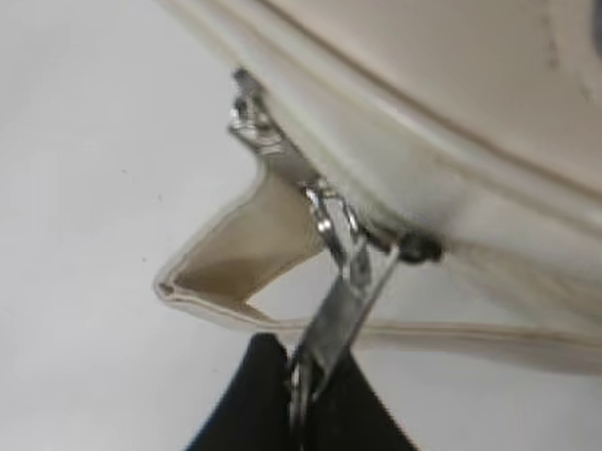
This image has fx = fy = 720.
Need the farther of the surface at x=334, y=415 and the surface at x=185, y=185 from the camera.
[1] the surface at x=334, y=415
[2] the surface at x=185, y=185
2
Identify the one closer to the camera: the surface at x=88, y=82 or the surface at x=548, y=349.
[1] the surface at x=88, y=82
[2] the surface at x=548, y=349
2
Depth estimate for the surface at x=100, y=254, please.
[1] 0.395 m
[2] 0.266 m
2
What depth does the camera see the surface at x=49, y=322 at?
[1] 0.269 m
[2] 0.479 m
1
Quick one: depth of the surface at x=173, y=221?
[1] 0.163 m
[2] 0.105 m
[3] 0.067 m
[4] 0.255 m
4
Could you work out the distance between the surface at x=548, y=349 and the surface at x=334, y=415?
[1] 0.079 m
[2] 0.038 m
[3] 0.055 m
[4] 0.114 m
4
